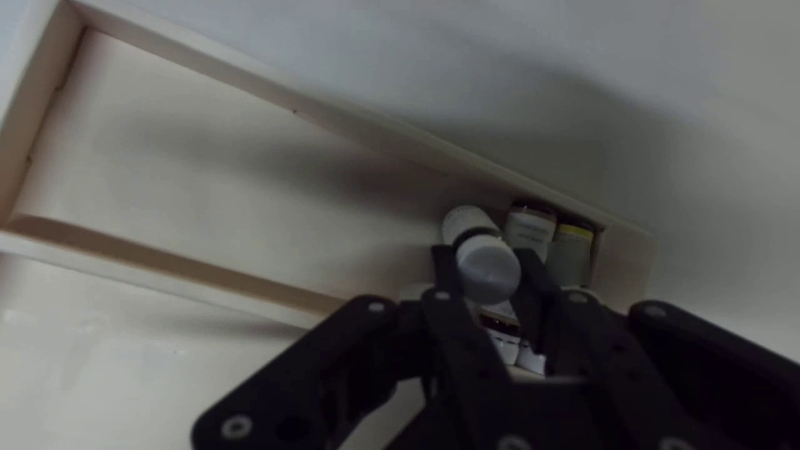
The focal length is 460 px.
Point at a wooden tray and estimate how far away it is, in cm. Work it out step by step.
Location: (215, 188)
Edge pixels: (290, 324), (345, 105)
Apparent size = sqrt((345 - 290)^2 + (324 - 105)^2) = 226 px
Physical size: about 9.0 cm
Distance from the camera = focal length * physical size / apparent size = 460 * 9.0 / 226 = 18.3 cm
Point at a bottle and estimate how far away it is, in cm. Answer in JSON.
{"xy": [487, 261], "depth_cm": 16.1}
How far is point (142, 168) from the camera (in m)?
0.178
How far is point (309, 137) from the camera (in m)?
0.201
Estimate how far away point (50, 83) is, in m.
0.162
